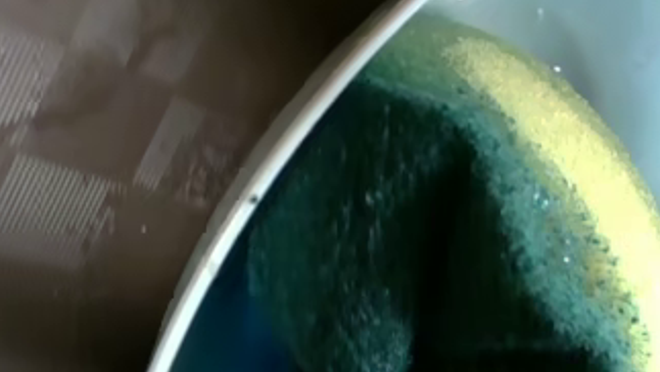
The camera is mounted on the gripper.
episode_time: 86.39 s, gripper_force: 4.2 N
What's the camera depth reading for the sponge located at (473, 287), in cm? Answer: 7.6
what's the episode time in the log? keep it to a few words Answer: 86.39 s
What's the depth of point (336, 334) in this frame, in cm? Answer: 7.4
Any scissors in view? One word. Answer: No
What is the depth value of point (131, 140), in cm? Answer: 7.9
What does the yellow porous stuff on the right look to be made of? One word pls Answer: Foam
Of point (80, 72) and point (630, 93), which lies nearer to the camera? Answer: point (80, 72)
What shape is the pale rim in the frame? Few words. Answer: A curved arc
